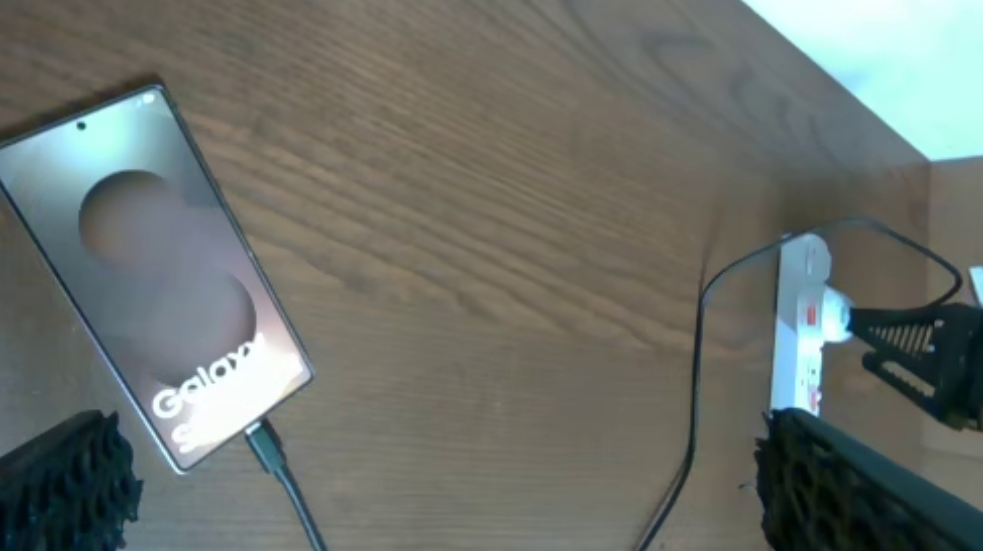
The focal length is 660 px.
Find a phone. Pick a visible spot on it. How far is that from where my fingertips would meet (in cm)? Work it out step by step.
Where the fingertips would meet: pixel (434, 450), depth ≈ 9.5 cm
Phone: pixel (152, 293), depth ≈ 29.2 cm
Ahead = object depth - fingertip depth = 29.2 - 9.5 = 19.7 cm
Right of the fingertips ≈ -12.8 cm
Down from the fingertips ≈ 0.0 cm
Distance = √(ahead² + right² + down²) = √(19.7² + (-12.8)² + 0.0²) = 23.5 cm
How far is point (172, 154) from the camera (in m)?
0.298
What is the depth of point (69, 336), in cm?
27.9
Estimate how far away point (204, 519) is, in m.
0.310
